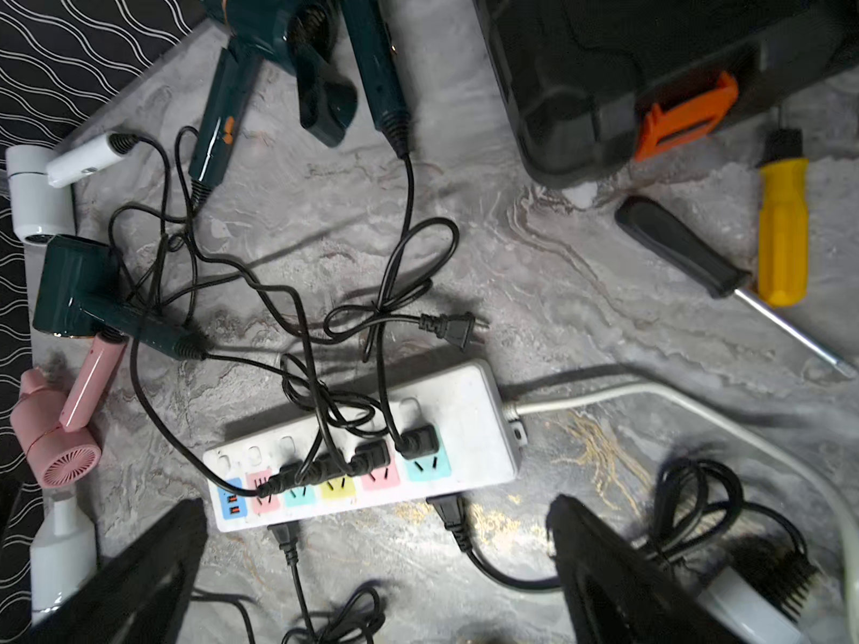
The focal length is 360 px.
Which way the black plug near column 448, row 504 moves to reach the black case near column 588, row 59, left or right in the image: right.
Carrying the white power strip near column 452, row 401 to the black case near column 588, row 59 means a horizontal move to the right in the frame.
the black plug near column 448, row 504 is the destination; in depth from the camera, the black case near column 588, row 59 goes farther
best vertical move in the frame to get closer to the black case near column 588, row 59: up
Sliding the black plug near column 448, row 504 over to the white power strip near column 452, row 401 would move it in the image in this vertical direction: up.
